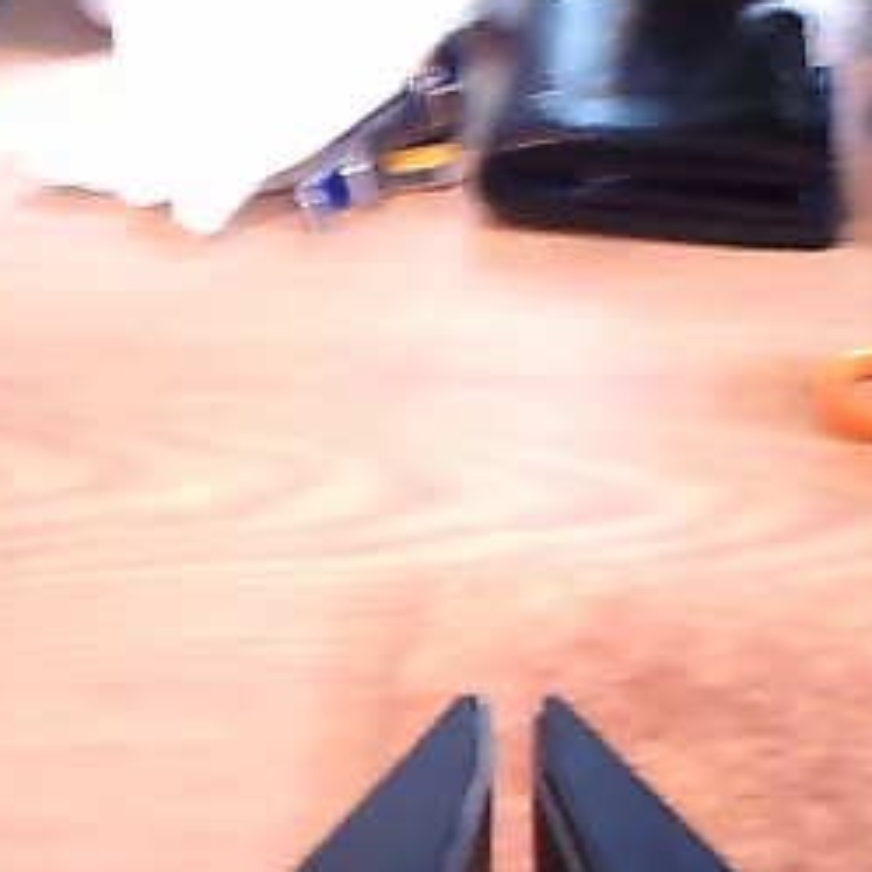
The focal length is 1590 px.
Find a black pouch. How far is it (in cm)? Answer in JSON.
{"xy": [667, 106], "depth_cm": 40.9}
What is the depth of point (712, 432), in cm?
33.6
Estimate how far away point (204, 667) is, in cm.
28.1
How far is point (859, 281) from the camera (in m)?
0.39
